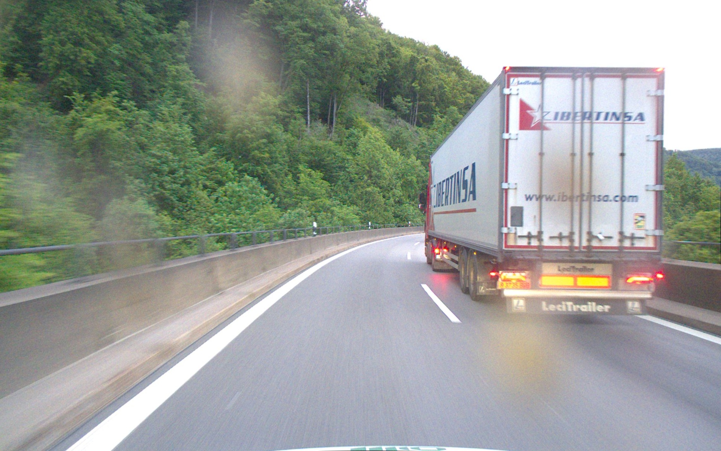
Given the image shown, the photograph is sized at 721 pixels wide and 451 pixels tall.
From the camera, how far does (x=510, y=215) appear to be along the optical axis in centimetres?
904

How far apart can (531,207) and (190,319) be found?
16.9 ft

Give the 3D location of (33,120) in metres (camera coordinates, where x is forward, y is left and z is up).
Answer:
(66.69, 36.65, 10.60)

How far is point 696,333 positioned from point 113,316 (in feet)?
26.9

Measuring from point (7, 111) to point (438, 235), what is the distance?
65385 millimetres

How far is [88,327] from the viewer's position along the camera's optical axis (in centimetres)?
621

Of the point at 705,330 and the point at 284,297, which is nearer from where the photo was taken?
the point at 705,330

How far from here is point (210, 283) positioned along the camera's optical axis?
11143 millimetres

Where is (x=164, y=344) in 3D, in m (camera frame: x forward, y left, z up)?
(6.77, 2.25, -1.30)

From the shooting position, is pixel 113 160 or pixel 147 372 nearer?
pixel 147 372

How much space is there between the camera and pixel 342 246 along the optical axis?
35.9 meters

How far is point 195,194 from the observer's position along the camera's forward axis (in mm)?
74064

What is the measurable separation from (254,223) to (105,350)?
6554cm

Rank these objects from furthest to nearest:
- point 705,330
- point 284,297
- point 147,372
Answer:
point 284,297, point 705,330, point 147,372

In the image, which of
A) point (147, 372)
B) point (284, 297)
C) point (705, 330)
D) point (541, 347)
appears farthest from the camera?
point (284, 297)

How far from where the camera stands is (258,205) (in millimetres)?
73166

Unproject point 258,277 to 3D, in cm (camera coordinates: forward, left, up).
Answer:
(1571, 278, -137)

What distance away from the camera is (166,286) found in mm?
8680

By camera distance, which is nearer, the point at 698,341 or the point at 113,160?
the point at 698,341

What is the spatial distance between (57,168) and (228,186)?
74.1 ft

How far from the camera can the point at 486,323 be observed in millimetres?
9532

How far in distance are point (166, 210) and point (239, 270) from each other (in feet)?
191

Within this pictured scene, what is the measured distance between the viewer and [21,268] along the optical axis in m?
14.8
